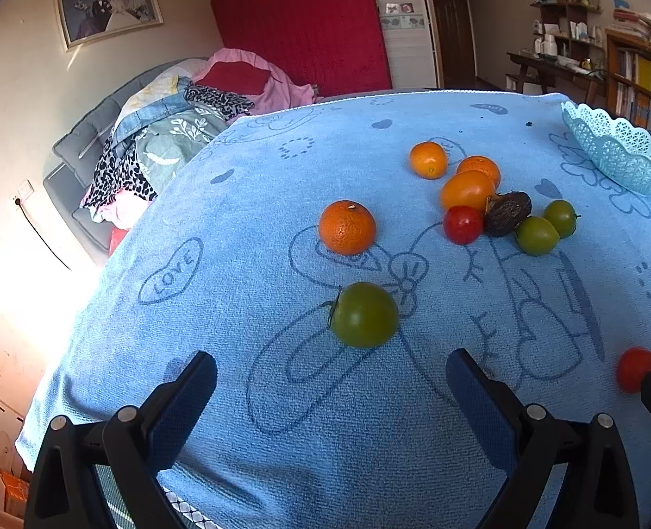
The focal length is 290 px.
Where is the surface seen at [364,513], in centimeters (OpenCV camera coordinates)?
(1.6, 10.5, 8.6)

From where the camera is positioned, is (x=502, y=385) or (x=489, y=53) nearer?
(x=502, y=385)

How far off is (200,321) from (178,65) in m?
2.346

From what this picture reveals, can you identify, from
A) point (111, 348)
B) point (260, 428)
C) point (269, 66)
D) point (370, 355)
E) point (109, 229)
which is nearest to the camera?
point (260, 428)

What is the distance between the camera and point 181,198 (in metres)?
0.334

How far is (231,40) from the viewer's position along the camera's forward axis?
8.012 feet

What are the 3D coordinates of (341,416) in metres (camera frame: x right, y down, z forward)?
(0.007, 0.073, 0.123)

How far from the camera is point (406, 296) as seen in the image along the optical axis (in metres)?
0.166

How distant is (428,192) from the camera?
236mm

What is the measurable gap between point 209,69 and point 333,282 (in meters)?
2.066

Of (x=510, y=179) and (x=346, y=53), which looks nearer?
(x=510, y=179)

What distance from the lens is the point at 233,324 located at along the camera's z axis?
17.2 cm

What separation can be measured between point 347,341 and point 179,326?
0.121 metres

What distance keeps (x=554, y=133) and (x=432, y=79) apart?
3264mm

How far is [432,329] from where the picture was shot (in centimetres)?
14.7

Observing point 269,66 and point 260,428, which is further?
point 269,66

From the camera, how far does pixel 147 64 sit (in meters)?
1.541

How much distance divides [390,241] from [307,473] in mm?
159

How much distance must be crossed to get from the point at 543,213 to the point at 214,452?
10.55 inches

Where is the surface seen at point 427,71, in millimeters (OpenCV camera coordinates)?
(1176, -2273, 2620)

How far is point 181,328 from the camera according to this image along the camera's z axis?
177 millimetres

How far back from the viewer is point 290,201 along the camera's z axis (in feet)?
0.862

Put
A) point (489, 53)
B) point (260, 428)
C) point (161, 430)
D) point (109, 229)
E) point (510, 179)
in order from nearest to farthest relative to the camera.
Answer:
1. point (161, 430)
2. point (260, 428)
3. point (510, 179)
4. point (109, 229)
5. point (489, 53)
